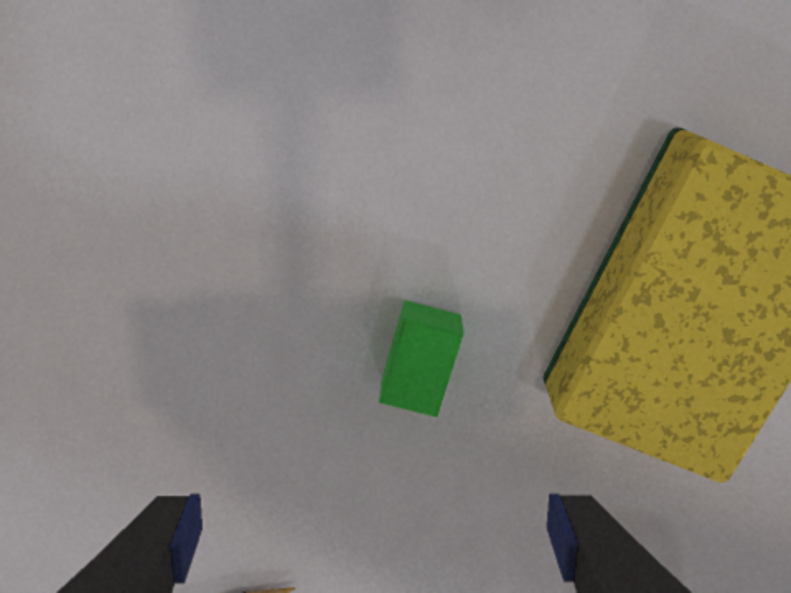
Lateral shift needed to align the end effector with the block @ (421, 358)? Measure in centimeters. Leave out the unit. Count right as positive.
1.6
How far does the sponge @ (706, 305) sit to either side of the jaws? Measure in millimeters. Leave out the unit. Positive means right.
110
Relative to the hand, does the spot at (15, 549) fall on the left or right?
left
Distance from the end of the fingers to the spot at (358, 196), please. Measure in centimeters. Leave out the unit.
14.3
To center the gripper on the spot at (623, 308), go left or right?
right
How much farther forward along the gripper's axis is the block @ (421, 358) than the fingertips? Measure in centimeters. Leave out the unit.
11.3
